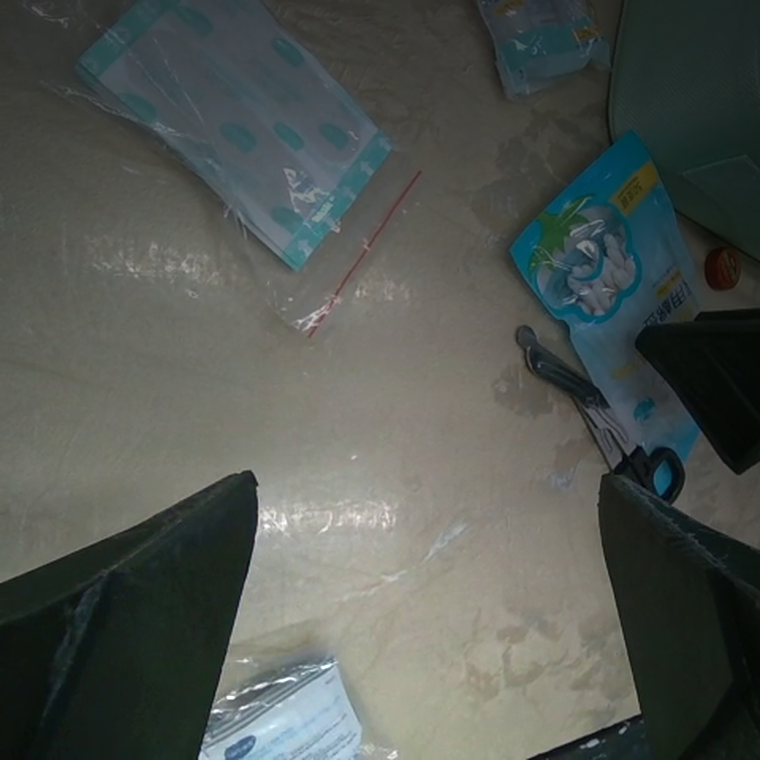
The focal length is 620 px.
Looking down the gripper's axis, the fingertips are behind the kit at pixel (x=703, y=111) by 0.190 metres.
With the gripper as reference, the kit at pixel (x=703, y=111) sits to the right.
